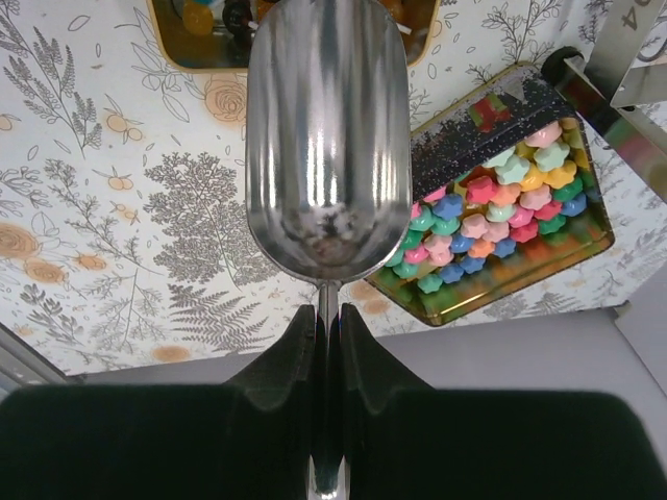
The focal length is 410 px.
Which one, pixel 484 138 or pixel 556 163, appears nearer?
pixel 484 138

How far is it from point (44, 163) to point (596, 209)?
15.35 inches

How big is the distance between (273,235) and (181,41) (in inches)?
4.47

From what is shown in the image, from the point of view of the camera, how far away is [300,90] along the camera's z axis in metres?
0.130

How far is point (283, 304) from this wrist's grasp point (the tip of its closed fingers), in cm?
27.7

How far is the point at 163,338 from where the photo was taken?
0.435m

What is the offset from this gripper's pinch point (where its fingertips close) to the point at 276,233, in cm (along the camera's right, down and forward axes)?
(-1.7, -2.6, -1.5)

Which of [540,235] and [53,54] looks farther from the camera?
[540,235]

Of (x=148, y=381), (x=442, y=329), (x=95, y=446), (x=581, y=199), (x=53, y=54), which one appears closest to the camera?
(x=95, y=446)

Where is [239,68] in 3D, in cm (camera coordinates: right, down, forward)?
(-4.1, -8.0, 17.5)

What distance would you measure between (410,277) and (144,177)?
0.801 feet

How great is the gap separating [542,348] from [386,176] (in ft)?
1.744

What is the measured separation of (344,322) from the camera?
0.114 meters

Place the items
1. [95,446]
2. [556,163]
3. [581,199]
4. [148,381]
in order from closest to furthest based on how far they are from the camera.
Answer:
[95,446] → [556,163] → [581,199] → [148,381]

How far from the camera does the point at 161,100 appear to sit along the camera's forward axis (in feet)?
0.760

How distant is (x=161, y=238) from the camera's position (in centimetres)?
31.8

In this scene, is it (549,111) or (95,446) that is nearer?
(95,446)

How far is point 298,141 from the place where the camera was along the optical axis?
0.425 feet

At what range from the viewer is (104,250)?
0.319 m

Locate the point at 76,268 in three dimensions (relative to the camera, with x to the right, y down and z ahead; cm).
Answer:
(-20.9, 1.1, 33.0)

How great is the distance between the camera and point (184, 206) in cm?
29.7

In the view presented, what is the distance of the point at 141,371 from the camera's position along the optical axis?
491 millimetres

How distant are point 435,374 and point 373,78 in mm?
471

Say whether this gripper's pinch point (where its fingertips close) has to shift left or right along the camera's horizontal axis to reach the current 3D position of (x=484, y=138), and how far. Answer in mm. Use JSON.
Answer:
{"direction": "right", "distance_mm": 88}

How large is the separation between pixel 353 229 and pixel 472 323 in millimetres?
441

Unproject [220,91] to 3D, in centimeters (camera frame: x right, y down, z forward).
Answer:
(-6.5, -9.3, 23.3)

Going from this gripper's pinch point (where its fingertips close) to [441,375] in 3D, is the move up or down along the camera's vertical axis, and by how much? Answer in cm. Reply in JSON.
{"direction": "down", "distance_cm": 13.9}
